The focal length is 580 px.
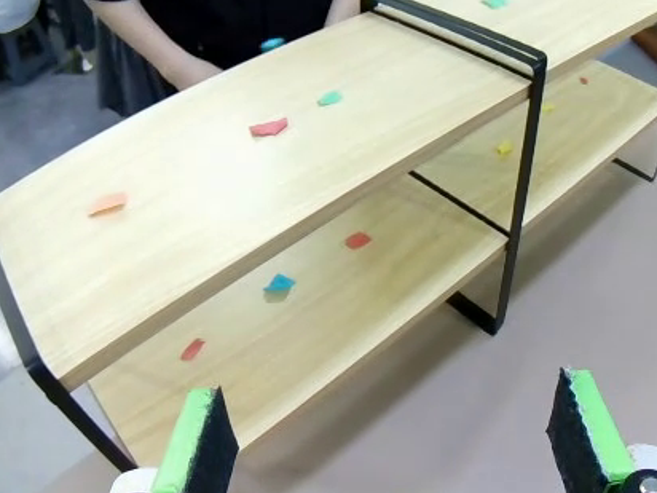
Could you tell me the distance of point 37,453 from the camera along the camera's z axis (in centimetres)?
140.1

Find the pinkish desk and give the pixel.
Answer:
(629, 289)

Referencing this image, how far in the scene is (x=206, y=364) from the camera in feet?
1.601

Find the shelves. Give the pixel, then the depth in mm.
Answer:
(232, 192), 362 mm

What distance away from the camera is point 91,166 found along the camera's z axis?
1.314 feet

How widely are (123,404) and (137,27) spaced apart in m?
0.568

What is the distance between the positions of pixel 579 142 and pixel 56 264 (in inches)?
23.01

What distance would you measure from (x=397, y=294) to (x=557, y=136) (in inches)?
12.33

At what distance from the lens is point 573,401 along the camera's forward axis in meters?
0.115

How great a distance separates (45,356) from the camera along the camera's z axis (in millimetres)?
288

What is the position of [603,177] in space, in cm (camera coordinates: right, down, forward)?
(42.9, -10.9, 83.4)

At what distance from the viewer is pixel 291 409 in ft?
1.482

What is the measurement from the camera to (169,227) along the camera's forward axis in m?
0.345

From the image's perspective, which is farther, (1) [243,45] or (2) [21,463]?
(2) [21,463]

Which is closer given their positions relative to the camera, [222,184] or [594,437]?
[594,437]

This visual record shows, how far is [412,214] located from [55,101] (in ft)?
9.342

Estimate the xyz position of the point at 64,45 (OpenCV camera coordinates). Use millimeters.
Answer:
(-1571, -1163, 3033)

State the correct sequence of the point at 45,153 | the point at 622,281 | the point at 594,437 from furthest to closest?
the point at 45,153 > the point at 622,281 > the point at 594,437

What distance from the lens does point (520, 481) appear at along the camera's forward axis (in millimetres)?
537
